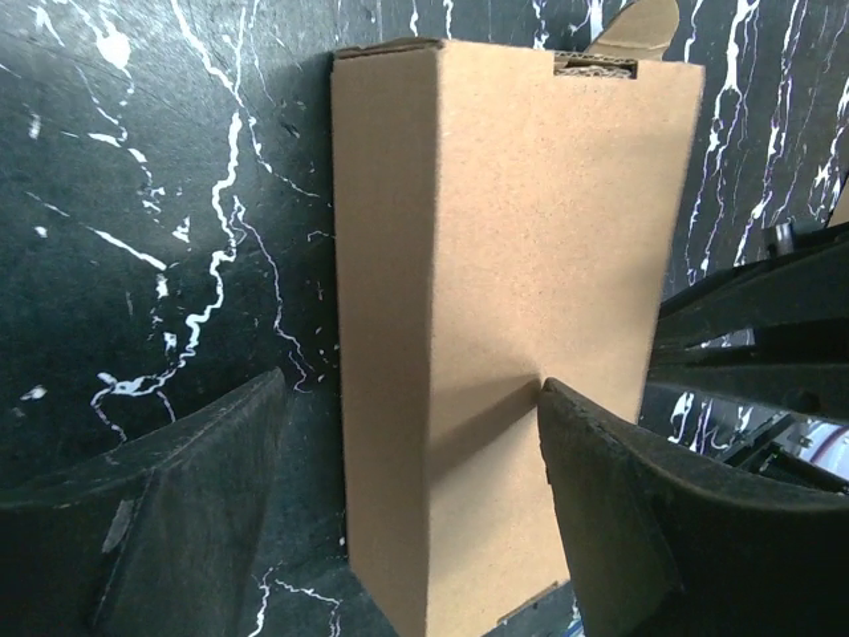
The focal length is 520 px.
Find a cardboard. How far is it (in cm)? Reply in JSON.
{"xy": [508, 179], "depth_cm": 11.7}
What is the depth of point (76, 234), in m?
0.12
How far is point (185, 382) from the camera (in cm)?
14.4
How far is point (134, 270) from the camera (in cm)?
12.8
